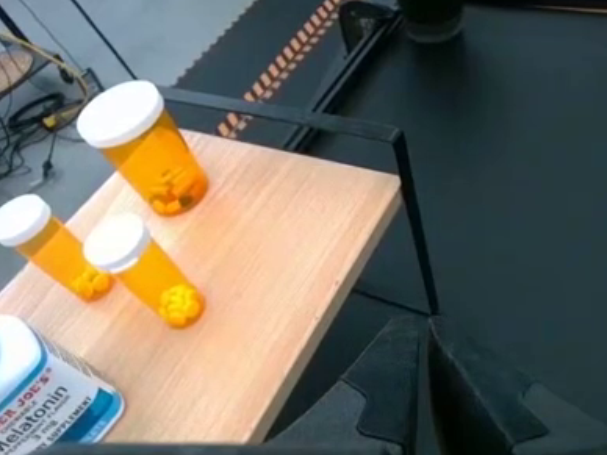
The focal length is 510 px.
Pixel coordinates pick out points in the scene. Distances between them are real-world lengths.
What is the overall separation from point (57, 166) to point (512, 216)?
215.2cm

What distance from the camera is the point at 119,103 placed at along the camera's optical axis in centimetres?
28.6

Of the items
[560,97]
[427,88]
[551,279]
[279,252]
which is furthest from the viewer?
[427,88]

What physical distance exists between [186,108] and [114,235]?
0.510 ft

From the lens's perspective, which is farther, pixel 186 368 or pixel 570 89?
pixel 570 89

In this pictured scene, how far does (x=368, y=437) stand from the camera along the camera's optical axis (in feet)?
0.19

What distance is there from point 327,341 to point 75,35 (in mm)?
3008

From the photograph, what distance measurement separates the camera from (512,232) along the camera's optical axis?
40.7 cm

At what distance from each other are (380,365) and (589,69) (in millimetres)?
544

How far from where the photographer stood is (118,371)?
0.26 meters

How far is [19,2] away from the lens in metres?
3.13

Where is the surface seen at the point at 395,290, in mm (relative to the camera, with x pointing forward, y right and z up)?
(409, 76, -51)

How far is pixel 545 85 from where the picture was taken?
1.667ft

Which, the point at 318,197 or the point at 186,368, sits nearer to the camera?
the point at 186,368

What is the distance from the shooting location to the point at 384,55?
62.4 centimetres

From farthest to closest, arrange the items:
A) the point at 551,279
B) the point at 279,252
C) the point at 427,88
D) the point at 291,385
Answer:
the point at 427,88 > the point at 551,279 > the point at 279,252 > the point at 291,385

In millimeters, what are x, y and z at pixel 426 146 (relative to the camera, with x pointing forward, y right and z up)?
(504, 125, 82)

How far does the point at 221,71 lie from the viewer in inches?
89.32

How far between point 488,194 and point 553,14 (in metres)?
0.29

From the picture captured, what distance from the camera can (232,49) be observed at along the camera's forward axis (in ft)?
7.75

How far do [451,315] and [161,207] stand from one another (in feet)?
0.73

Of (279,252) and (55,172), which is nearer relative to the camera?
(279,252)

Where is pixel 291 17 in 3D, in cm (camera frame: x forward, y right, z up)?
(239.4, -4.5, 96.0)
